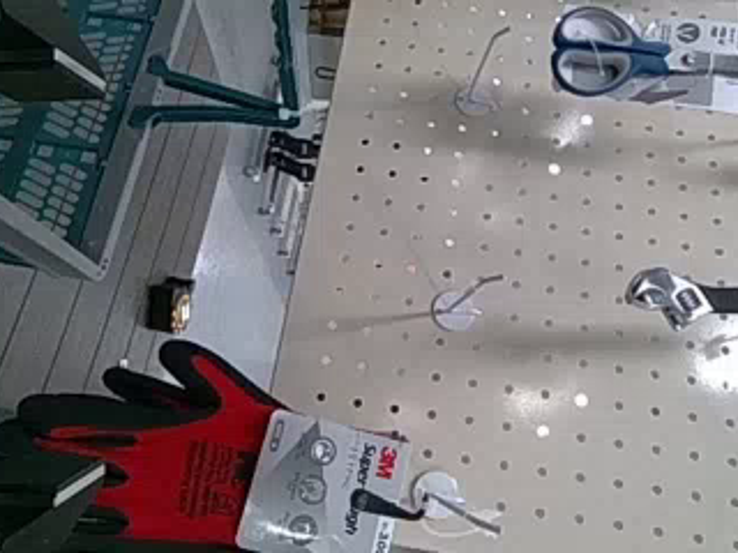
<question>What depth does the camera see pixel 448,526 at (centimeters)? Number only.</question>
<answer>36.2</answer>
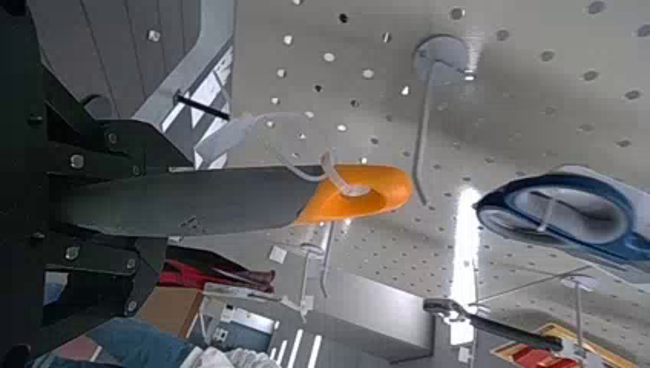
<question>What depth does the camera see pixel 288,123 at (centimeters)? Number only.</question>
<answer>28.7</answer>
